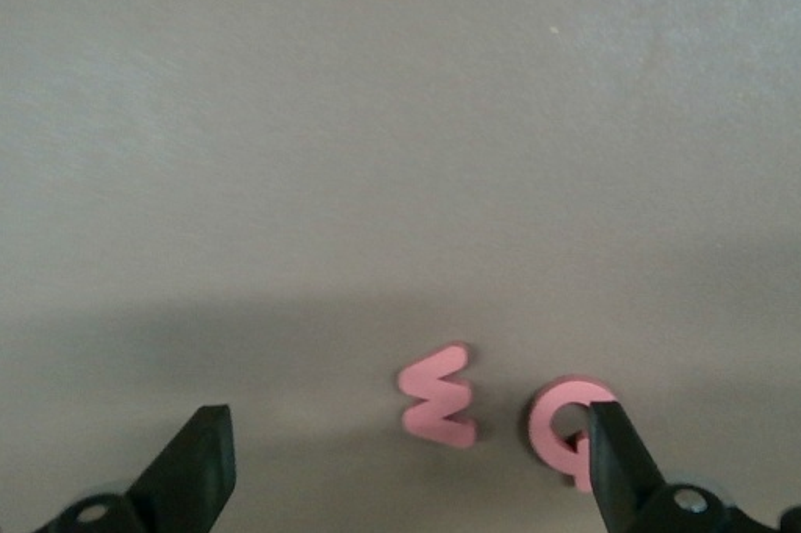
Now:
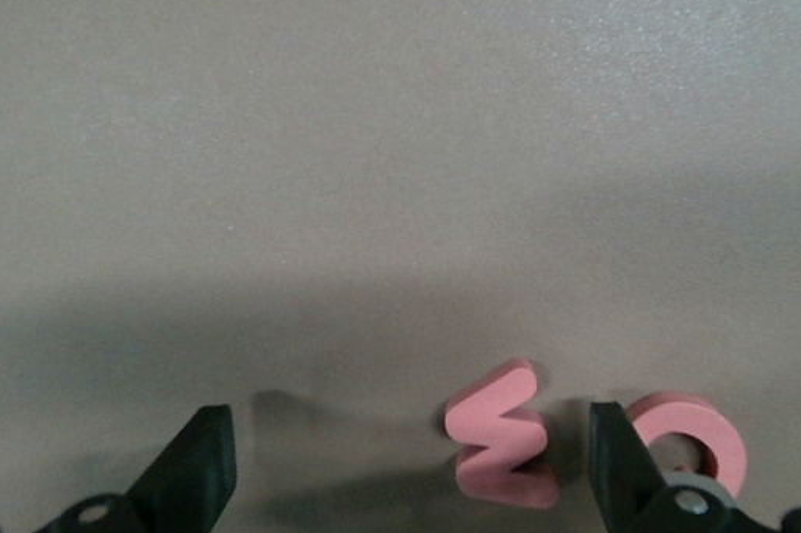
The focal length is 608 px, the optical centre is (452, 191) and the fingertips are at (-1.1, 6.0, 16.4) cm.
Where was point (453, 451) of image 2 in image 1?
[401, 402]
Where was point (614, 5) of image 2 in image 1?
[547, 96]
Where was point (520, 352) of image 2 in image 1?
[458, 336]
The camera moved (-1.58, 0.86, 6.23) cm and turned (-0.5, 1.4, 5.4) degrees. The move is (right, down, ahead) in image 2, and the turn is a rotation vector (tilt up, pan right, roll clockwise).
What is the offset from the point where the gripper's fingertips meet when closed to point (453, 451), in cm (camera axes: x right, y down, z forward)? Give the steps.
In image 1: (401, 402)
Lens distortion: small
With the camera's turn undone = (401, 402) rotated by (0.5, -1.4, -5.4) degrees = (406, 401)
Disparity in y = 401 - 451 = -50 px
Pixels from centre = 401 - 191 = 210 px
Depth = (focal length · move down - pixels from centre · move ahead) / disparity = (608 · 0.86 - 210 · 6.23) / (-50) = (522.88 - 1308.3) / (-50) = -785.42 / (-50) = 15.7 cm
Right of the camera = (x - centre x) · depth / focal length = (453 - 452) · 15.7 / 608 = 0.0 cm
Down from the camera = (y - centre y) · depth / focal length = (451 - 191) · 15.7 / 608 = 6.7 cm
From the fingertips = (right, down, depth) - fingertips = (0.0, 6.7, 15.7) - (-1.1, 6.0, 16.4) = (1.1, 0.7, -0.7) cm
Between the fingers? yes
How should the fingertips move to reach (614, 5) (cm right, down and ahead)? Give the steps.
In image 1: (547, 96)
Lens distortion: small
With the camera's turn undone = (547, 96) rotated by (0.5, -1.4, -5.4) degrees = (522, 83)
Disparity in x = 522 - 614 = -92 px
Pixels from centre = 522 - 452 = 70 px
Depth = (focal length · move right - pixels from centre · move ahead) / disparity = (608 · (-1.58) - 70 · 6.23) / (-92) = (-960.64 - 436.1) / (-92) = -1396.74 / (-92) = 15.2 cm
Right of the camera = (x - centre x) · depth / focal length = (614 - 452) · 15.2 / 608 = 4.0 cm
Down from the camera = (y - centre y) · depth / focal length = (5 - 191) · 15.2 / 608 = -4.6 cm
From the fingertips = (right, down, depth) - fingertips = (4.0, -4.6, 15.2) - (-1.1, 6.0, 16.4) = (5.1, -10.6, -1.2) cm
Between the fingers? no
